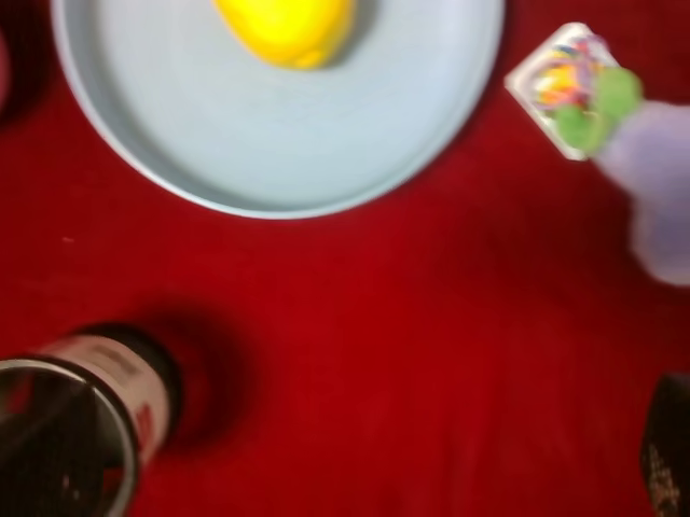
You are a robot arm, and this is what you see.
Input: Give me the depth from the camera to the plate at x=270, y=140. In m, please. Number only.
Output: 0.358
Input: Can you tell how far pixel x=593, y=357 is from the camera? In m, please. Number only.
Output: 0.379
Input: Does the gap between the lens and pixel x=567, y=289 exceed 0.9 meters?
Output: No.
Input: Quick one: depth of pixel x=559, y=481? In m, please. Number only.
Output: 0.386
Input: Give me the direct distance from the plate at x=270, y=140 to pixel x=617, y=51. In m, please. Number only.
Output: 0.196
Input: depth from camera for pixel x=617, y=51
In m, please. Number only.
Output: 0.361
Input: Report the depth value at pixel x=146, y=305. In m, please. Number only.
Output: 0.372
